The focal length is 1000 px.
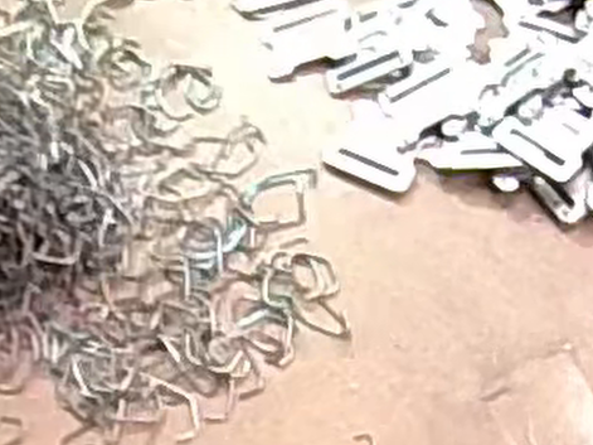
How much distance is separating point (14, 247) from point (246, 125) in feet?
0.429

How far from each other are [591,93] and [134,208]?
0.246m

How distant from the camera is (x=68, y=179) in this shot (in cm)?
55.8

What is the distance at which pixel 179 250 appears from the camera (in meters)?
0.541

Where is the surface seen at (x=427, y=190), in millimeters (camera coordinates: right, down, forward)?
(69, -17, 527)

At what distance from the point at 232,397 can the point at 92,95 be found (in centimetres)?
20.2

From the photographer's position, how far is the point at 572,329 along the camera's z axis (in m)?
0.475

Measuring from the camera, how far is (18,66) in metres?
0.612

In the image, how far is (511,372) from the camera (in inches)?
18.55

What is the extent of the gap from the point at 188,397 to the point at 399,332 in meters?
0.103

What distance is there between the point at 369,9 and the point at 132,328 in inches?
8.70

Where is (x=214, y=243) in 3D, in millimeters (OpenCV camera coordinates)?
(-39, 11, 539)

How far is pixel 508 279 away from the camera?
1.622 ft

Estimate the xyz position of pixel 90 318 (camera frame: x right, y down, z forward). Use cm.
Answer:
(-9.7, 4.7, 53.1)

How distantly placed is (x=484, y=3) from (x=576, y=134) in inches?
4.89

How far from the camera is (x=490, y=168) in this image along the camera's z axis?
51.8 centimetres

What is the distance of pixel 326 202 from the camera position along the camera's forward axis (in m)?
0.537

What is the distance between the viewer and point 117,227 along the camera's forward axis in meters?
0.551
